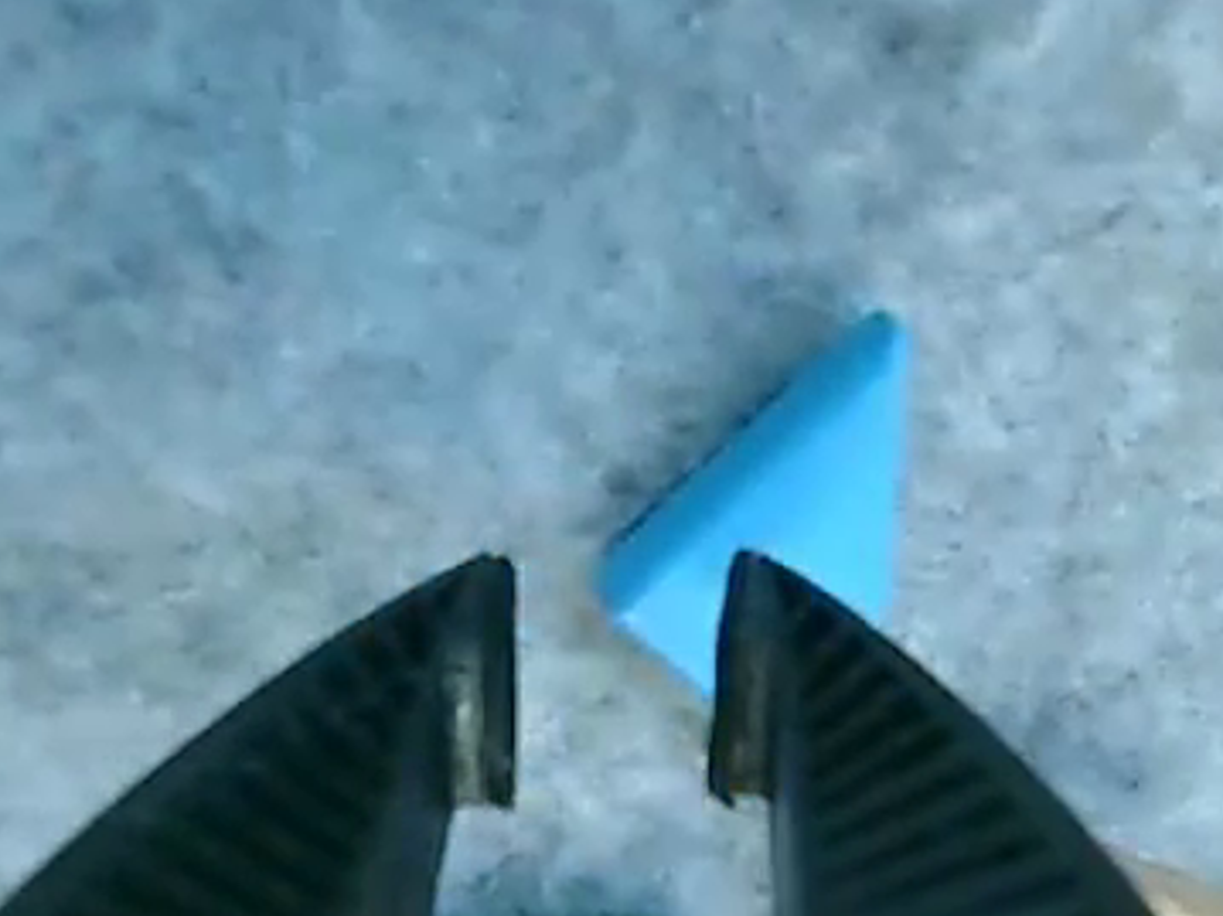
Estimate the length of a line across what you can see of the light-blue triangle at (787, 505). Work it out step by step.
True size ≈ 2.1 cm
Edges: (725, 438), (888, 613)
Size in pixels = √((888 - 725)² + (613 - 438)²) = 239 px
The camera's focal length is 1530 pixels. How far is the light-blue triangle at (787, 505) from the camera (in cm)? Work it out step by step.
Depth = focal length × true size / size in pixels = 1530 × 2.1 / 239 = 13.4 cm
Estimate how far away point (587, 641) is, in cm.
13.8
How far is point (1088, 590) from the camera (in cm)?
14.7
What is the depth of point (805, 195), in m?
0.130
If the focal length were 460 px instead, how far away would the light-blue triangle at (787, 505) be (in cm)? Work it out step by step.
Depth = focal length × true size / size in pixels = 460 × 2.1 / 239 = 4.0 cm
